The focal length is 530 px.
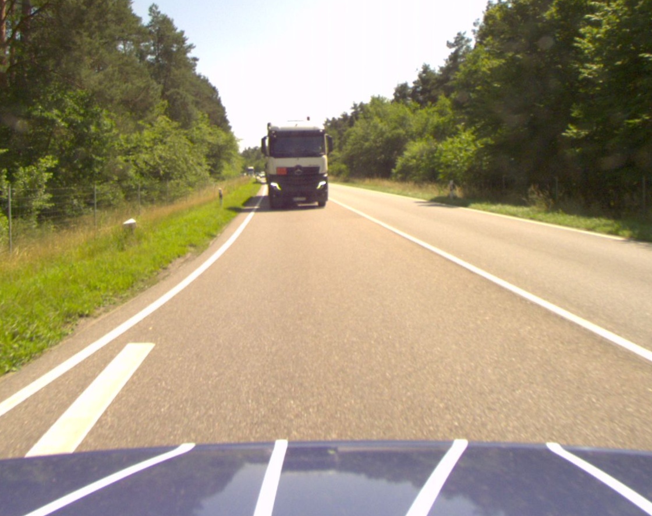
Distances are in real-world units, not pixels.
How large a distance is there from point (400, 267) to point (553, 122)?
842 inches

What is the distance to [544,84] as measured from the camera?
76.4ft

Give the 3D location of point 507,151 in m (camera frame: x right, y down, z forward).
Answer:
(9.48, -5.69, 28.32)

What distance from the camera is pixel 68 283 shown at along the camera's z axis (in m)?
7.07

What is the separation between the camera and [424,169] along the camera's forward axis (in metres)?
44.1

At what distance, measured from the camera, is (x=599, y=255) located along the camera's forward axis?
398 inches

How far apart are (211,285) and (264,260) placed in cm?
224

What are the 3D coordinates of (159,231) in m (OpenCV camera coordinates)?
(-4.56, -0.72, 14.15)

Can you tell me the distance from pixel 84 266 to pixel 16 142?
51.3 feet

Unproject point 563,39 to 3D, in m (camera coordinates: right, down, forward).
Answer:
(10.83, -10.01, 24.00)

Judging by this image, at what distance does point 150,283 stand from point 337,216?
1149cm

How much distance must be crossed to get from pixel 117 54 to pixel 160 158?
377 inches

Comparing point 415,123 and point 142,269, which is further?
point 415,123

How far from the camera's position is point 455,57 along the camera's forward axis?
73728 millimetres

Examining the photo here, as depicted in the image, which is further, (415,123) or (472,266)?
(415,123)

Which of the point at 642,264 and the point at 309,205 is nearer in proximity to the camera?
the point at 642,264

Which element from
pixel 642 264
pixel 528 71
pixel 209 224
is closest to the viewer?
pixel 642 264

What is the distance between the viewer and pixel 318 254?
10.6 metres

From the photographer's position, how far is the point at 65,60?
1927 centimetres

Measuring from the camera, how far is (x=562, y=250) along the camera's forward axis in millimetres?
10638

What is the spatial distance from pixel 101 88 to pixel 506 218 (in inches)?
621

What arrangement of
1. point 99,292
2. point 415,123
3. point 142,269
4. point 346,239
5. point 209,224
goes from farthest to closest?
point 415,123
point 209,224
point 346,239
point 142,269
point 99,292

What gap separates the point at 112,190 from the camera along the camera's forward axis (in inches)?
1019
